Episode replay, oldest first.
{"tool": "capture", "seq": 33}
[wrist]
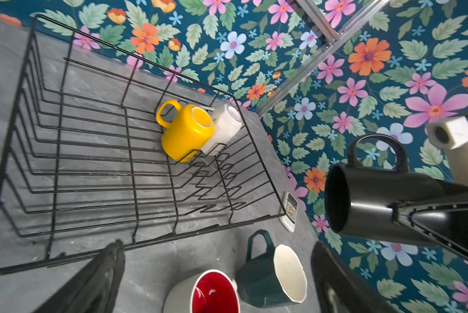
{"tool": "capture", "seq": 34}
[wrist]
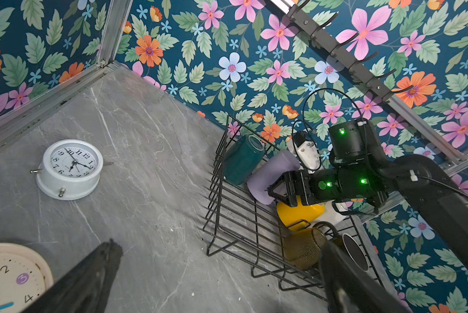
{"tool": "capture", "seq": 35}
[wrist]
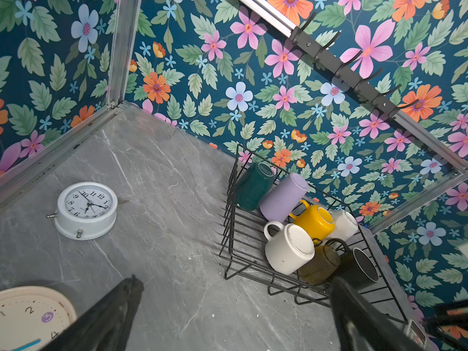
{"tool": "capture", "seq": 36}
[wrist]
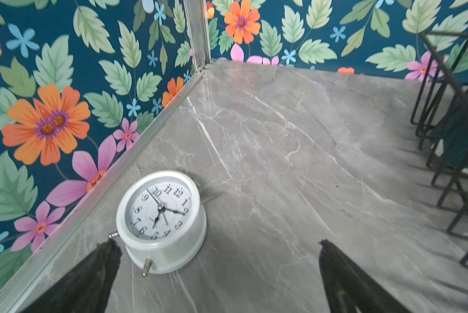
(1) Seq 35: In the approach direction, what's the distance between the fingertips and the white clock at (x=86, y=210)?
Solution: roughly 207 mm
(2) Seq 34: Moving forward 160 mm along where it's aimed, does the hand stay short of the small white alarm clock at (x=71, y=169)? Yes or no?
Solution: yes
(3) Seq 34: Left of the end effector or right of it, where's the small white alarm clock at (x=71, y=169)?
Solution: left
